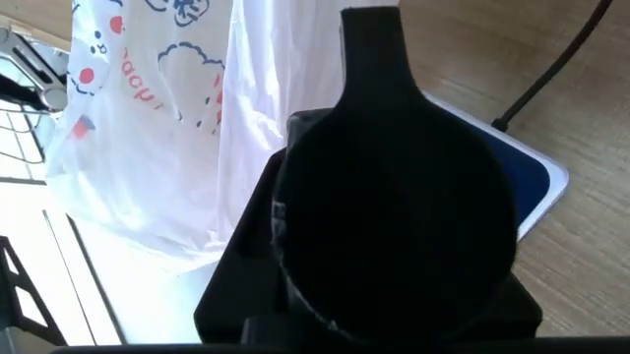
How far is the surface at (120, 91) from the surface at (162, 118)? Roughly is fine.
roughly 0.04 metres
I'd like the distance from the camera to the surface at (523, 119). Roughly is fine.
roughly 0.20 metres
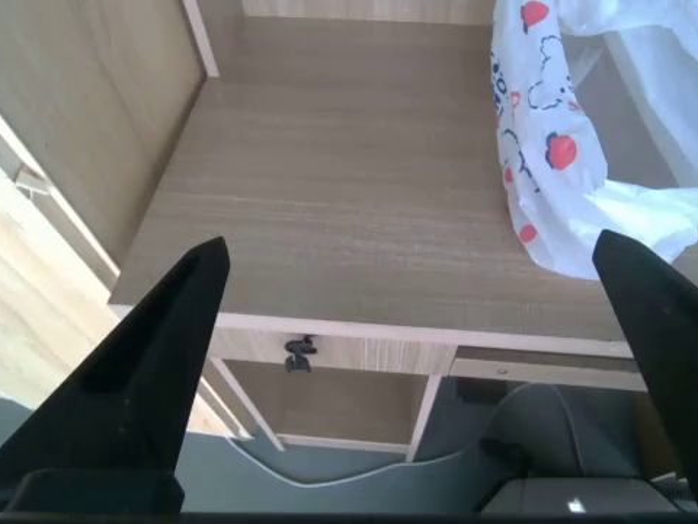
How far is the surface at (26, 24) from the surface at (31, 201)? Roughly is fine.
roughly 0.13 metres
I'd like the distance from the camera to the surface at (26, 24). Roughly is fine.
roughly 0.35 metres
